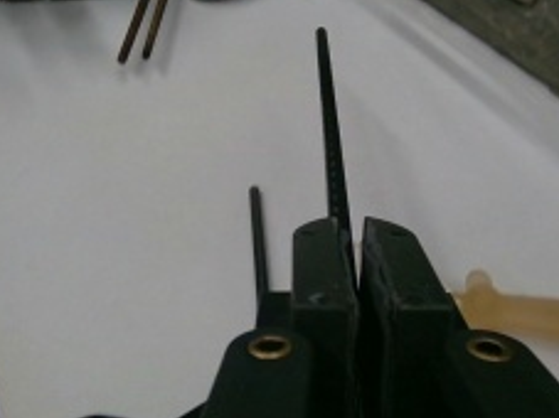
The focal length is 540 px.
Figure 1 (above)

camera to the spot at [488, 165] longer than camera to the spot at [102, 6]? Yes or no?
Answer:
no
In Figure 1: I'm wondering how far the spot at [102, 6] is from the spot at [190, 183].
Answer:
Roughly 18.1 cm.
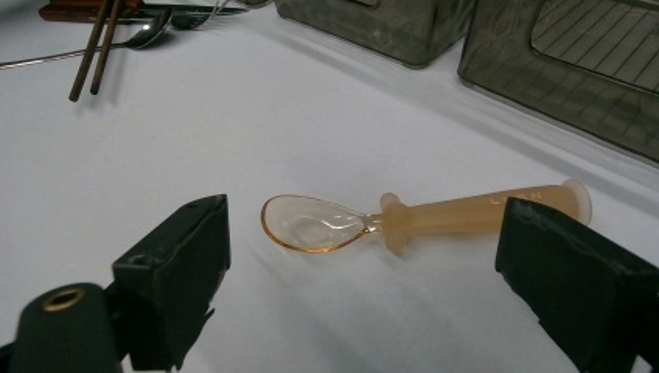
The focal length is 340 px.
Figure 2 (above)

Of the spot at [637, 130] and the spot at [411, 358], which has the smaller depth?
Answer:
The spot at [411, 358] is closest.
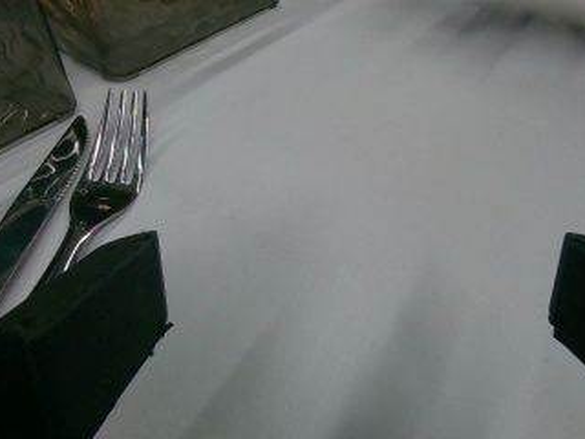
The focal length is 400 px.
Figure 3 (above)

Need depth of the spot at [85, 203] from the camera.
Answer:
16.0 cm from the camera.
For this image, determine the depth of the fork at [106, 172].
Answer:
About 17.3 cm.
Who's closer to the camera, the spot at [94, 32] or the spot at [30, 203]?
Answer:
That's the spot at [30, 203].
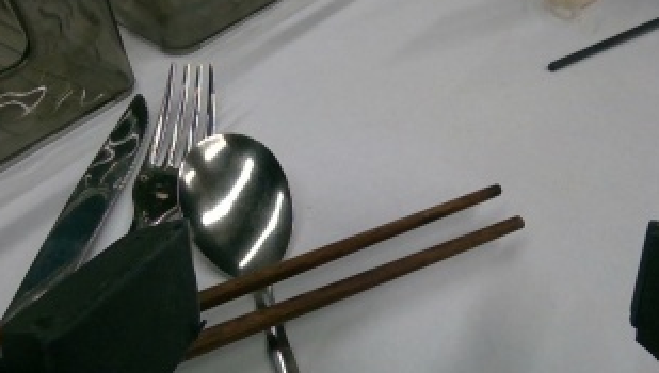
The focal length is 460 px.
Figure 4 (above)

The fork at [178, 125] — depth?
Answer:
Roughly 19.4 cm from the viewpoint.
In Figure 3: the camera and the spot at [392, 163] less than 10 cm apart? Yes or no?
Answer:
no
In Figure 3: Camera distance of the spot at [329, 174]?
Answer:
I'd estimate 18.8 cm.
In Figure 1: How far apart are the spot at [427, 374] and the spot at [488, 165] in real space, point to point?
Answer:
17.1 cm or so.
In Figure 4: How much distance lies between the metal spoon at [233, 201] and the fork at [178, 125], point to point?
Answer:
I get 6.0 cm.
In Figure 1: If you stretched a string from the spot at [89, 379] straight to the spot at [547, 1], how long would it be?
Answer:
Roughly 23.8 cm in a straight line.
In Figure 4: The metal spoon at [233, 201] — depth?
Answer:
Around 15.2 cm.
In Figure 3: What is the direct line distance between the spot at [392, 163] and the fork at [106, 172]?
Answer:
About 13.1 cm.
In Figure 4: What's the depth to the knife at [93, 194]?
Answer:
It's about 16.6 cm away.
